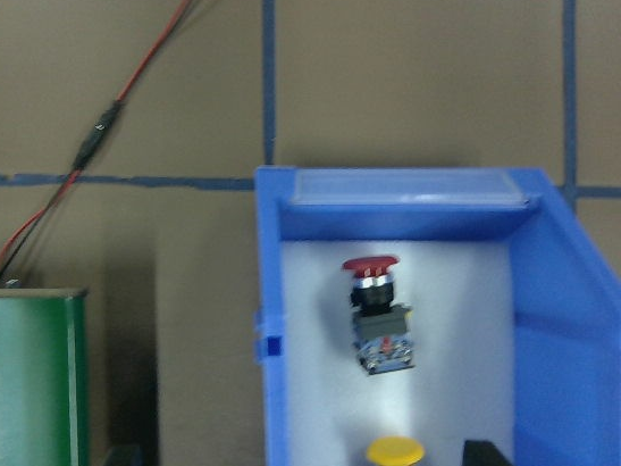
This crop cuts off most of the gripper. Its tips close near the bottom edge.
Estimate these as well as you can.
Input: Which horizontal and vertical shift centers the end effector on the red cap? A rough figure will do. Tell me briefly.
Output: 6 cm right and 3 cm up, then it's aligned.
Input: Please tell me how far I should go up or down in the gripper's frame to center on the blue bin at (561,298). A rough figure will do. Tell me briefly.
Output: Target offset 2 cm up.
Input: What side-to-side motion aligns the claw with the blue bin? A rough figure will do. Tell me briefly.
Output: Maybe 17 cm right.
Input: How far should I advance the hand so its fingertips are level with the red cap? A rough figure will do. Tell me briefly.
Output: 20 cm.
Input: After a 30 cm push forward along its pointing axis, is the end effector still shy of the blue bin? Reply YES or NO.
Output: NO
